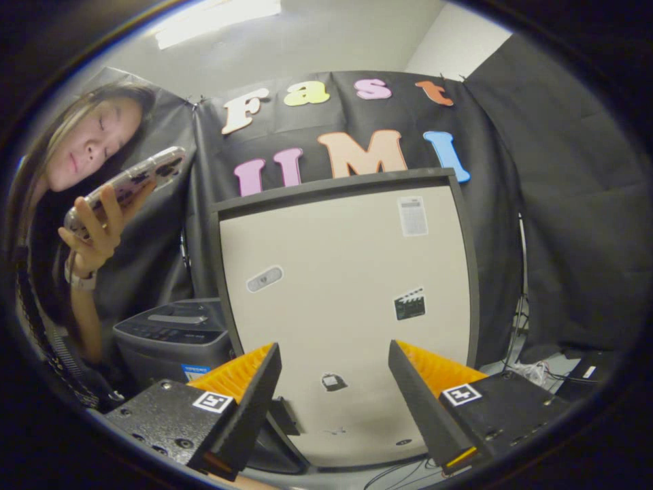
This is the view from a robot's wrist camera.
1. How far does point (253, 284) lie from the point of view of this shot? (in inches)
Around 11.1 in.
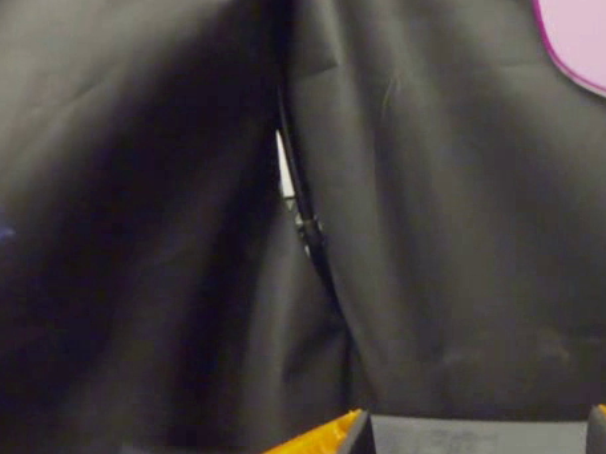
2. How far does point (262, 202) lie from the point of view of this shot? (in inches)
Around 17.0 in.
